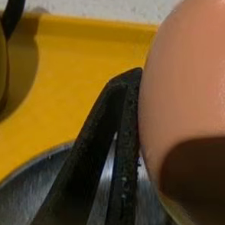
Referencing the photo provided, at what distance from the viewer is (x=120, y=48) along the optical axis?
1.187 feet

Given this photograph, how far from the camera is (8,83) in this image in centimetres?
33.0

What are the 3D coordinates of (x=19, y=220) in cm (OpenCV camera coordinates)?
(-5.2, 6.2, 29.4)

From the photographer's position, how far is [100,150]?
0.10 meters

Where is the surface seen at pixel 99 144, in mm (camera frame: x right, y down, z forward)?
(-2, 6, 95)

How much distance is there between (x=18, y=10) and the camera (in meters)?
0.33

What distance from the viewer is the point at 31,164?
0.30 metres

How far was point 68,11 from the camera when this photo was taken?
37.9 centimetres

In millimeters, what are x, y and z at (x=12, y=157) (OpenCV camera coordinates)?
(-63, 28, 330)

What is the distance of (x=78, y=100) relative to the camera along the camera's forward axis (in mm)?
346

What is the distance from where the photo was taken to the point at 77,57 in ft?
1.19

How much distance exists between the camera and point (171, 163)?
92 millimetres
